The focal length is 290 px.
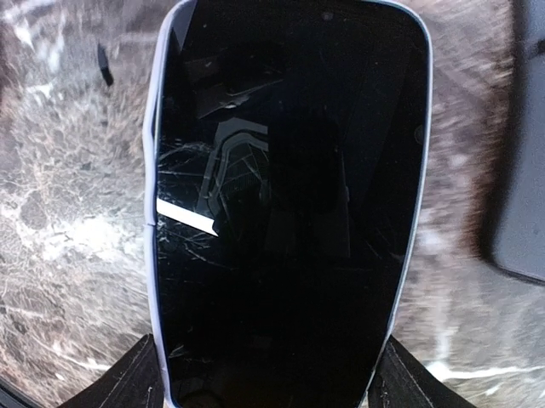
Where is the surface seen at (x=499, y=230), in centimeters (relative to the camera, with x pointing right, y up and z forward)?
(8.7, -1.0, 8.4)

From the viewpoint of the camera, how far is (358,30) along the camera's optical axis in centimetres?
7.7

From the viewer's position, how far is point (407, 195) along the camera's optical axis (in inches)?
3.37

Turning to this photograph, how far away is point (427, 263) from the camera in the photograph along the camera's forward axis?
0.312 feet

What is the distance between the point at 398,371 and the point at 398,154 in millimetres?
65

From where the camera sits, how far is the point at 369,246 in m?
0.087

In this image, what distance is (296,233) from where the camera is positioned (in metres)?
0.085

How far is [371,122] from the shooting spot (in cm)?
8.2

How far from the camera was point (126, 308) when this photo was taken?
100 mm

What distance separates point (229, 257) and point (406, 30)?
9.5 centimetres

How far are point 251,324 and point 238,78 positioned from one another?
0.076 meters

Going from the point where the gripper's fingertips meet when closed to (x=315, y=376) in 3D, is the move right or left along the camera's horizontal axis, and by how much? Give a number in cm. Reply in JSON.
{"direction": "right", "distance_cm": 1.8}

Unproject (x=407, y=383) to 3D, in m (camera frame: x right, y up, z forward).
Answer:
(0.039, -0.049, 0.062)

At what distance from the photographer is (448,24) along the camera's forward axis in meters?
0.082

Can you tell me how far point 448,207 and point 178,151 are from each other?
0.308 ft

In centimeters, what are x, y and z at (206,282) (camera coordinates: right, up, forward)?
(-1.8, -2.4, 8.7)

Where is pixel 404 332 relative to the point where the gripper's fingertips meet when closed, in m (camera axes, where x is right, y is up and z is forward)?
(0.055, 0.001, 0.006)

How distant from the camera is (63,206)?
0.095 m

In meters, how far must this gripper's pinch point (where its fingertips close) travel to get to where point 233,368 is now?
0.013

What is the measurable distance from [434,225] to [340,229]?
39 millimetres

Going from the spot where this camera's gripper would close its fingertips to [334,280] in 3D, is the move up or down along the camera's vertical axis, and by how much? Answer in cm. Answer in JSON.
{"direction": "up", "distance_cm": 2.8}

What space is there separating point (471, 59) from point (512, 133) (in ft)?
0.107
